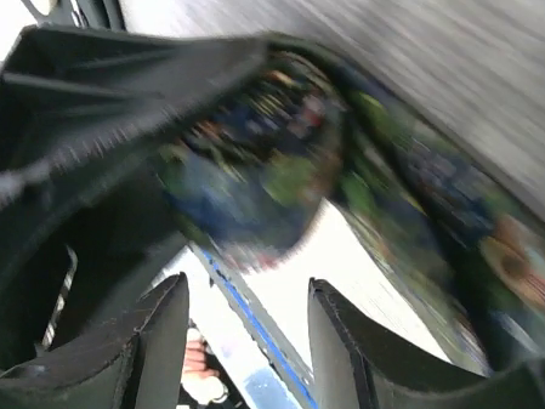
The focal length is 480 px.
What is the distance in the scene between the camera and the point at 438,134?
5.00 inches

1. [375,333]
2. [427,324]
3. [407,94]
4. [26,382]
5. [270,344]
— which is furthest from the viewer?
[270,344]

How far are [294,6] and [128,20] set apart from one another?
19.7 cm

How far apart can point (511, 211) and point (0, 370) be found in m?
0.149

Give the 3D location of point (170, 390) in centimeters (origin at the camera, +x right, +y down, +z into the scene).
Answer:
(-2.6, 4.7, 11.6)

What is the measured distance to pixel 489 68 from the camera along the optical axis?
0.349 ft

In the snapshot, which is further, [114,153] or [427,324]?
[427,324]

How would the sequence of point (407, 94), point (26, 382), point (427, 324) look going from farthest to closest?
point (427, 324) > point (407, 94) > point (26, 382)

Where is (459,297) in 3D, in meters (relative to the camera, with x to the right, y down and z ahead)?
(0.058, 0.029, 0.147)

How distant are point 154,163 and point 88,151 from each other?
0.066 feet

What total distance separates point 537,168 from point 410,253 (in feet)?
0.156

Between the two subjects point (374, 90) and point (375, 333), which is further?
point (374, 90)

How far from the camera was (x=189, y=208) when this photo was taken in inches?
5.68

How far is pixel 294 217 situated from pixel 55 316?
91 millimetres

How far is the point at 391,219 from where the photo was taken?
5.76 inches

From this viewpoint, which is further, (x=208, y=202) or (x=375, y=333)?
(x=208, y=202)

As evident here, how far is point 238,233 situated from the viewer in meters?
0.144

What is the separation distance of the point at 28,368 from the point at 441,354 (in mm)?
155

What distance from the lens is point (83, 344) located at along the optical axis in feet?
0.284

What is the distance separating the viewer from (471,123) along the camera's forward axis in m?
0.117

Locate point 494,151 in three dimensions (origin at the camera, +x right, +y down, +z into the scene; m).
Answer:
(0.053, -0.013, 0.116)

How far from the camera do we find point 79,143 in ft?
0.443

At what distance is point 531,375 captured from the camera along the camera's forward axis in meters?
0.035
